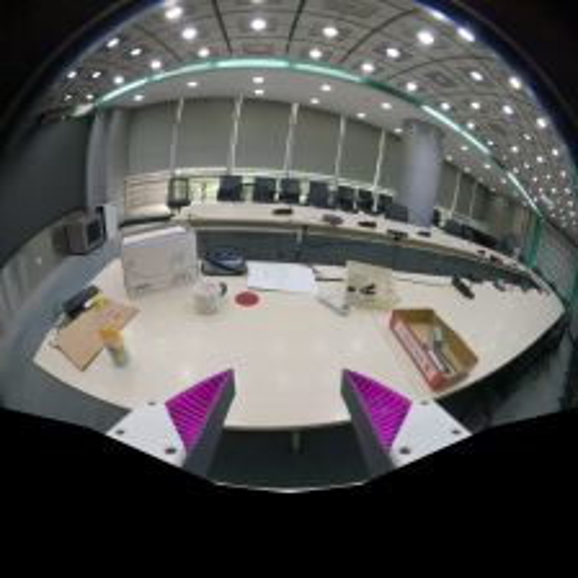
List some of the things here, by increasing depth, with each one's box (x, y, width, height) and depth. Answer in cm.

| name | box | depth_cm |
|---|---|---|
| yellow glue bottle | [93, 294, 36, 72] | 41.1 |
| open cardboard box | [390, 310, 90, 80] | 68.3 |
| white mug | [194, 281, 33, 34] | 70.4 |
| white cardboard box | [119, 224, 80, 75] | 75.0 |
| red round coaster | [235, 292, 23, 15] | 85.4 |
| white remote control | [317, 292, 34, 23] | 87.1 |
| open cardboard box | [346, 261, 51, 51] | 92.3 |
| white paper sheet | [248, 263, 69, 31] | 99.9 |
| black office chair | [444, 219, 20, 18] | 331.0 |
| black office chair | [384, 204, 24, 18] | 346.3 |
| black office chair | [168, 178, 23, 34] | 434.3 |
| black office chair | [253, 178, 23, 26] | 446.4 |
| black office chair | [217, 175, 26, 26] | 455.1 |
| black office chair | [307, 181, 26, 28] | 511.3 |
| black office chair | [279, 178, 23, 26] | 513.8 |
| black office chair | [338, 186, 18, 26] | 542.8 |
| black office chair | [356, 188, 18, 26] | 581.5 |
| black office chair | [377, 194, 15, 20] | 598.0 |

